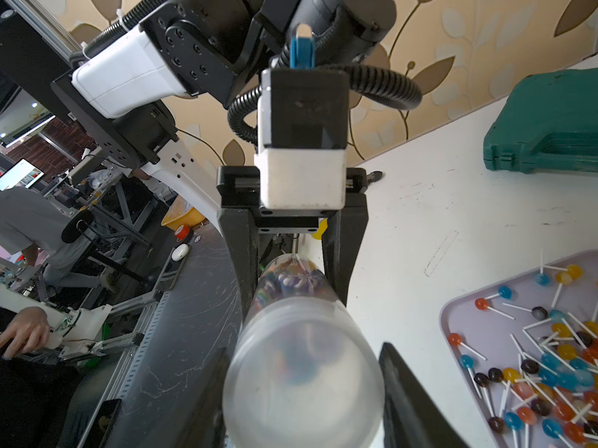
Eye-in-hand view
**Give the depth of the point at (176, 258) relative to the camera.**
around 87.7 cm

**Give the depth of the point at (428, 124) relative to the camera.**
around 65.7 cm

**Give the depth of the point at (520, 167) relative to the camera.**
around 40.2 cm

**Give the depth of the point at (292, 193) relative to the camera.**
around 8.0 cm

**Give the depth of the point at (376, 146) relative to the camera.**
around 70.7 cm

